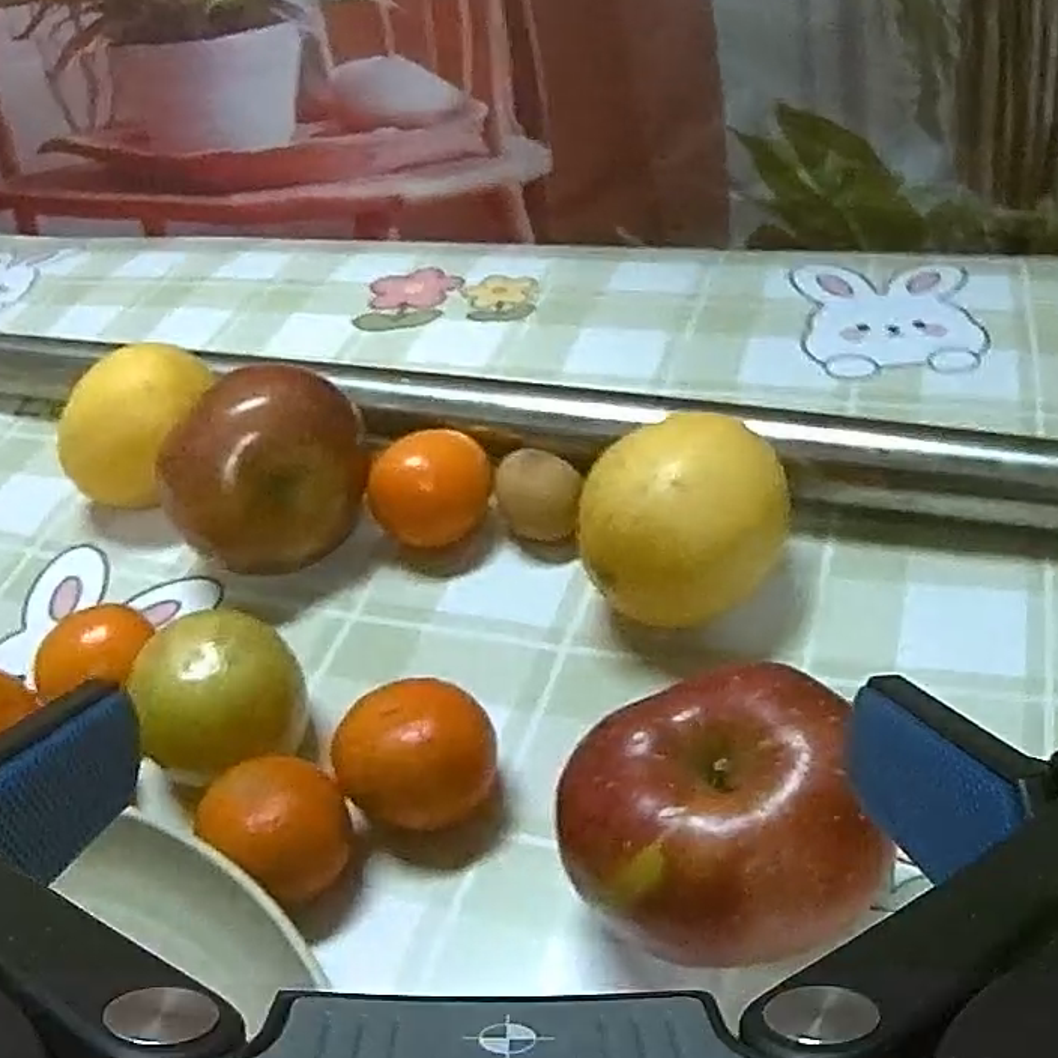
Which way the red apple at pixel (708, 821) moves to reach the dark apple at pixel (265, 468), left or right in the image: left.
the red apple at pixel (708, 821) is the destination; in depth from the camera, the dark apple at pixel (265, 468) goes closer
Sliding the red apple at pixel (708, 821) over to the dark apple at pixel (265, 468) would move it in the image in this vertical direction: up.
